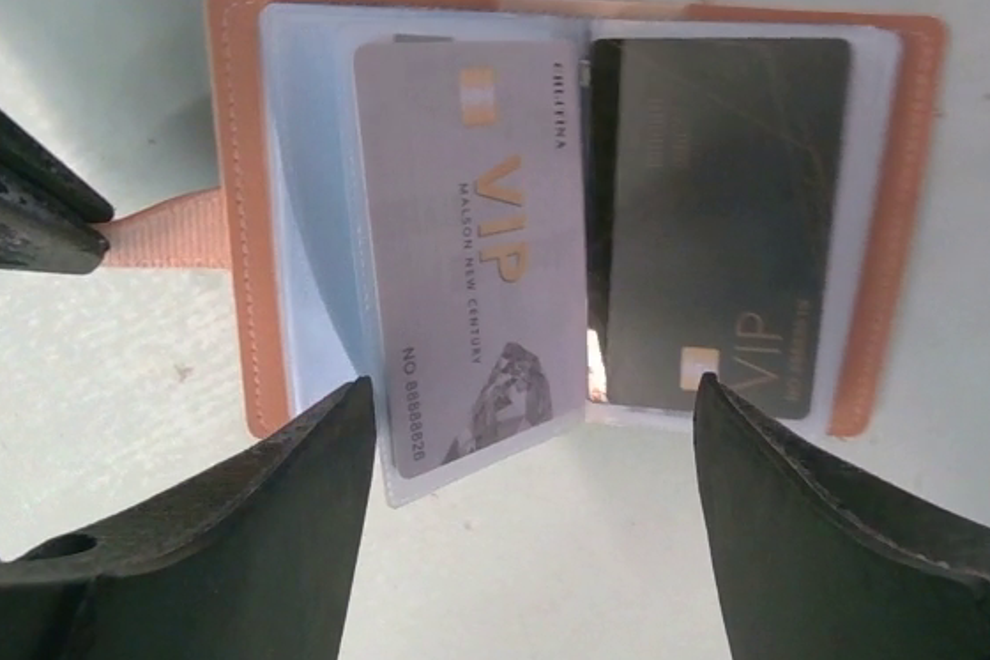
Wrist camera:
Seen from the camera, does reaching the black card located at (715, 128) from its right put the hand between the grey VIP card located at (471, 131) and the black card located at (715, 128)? no
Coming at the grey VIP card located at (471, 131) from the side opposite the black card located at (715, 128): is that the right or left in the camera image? left
